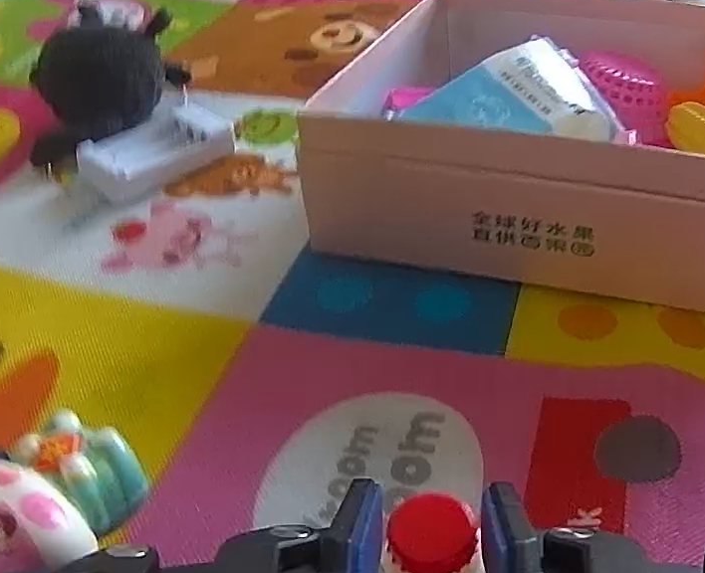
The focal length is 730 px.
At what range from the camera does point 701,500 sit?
204mm

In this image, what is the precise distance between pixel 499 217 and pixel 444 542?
15.8 cm

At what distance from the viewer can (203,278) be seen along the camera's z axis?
0.32 m

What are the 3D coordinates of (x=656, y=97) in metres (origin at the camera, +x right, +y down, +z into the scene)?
(0.157, -0.101, 0.356)

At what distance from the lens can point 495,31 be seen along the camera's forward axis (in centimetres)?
41.5

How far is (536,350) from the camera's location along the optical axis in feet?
0.87

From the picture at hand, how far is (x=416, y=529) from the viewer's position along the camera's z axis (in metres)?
0.15

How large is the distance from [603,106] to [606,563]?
0.939ft

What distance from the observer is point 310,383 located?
0.867 ft

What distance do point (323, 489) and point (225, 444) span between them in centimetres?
4.0

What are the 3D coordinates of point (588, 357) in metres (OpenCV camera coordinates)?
(0.086, 0.026, 0.258)

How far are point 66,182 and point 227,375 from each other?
18.6 centimetres

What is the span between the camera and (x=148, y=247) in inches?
13.23

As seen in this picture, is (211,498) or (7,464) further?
(211,498)

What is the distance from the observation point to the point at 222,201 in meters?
0.36

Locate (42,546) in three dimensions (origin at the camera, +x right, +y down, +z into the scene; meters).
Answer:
(-0.071, 0.057, 0.149)

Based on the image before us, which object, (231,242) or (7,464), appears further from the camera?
(231,242)

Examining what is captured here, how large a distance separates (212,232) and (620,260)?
0.602ft

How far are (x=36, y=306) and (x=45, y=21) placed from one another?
15.16 inches

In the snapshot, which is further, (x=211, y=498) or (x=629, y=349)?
(x=629, y=349)

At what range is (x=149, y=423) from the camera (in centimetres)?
25.4

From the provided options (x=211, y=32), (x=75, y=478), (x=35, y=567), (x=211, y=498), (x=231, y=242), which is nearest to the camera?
(x=35, y=567)

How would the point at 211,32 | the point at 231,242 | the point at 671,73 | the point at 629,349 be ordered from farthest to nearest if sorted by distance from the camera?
1. the point at 211,32
2. the point at 671,73
3. the point at 231,242
4. the point at 629,349
